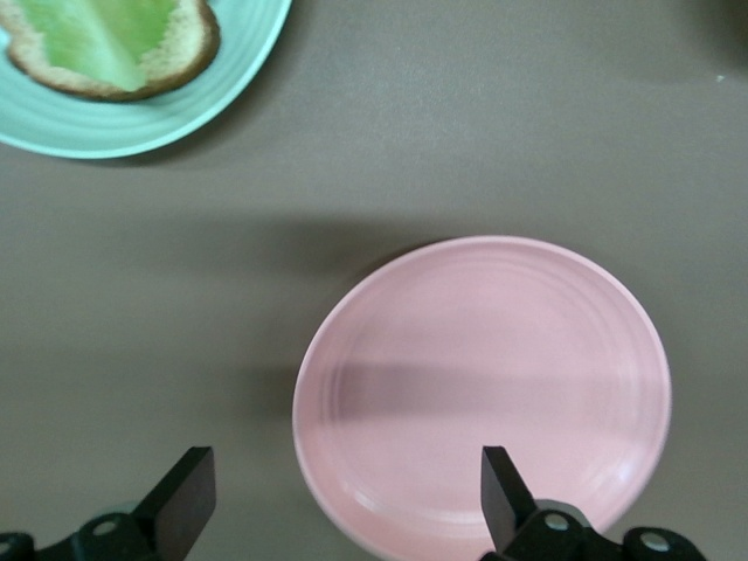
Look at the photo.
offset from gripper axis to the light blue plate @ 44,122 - 15 centimetres to the left; 13 centimetres up
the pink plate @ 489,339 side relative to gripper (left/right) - right
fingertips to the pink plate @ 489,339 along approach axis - 9 centimetres
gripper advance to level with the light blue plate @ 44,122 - 6 centimetres
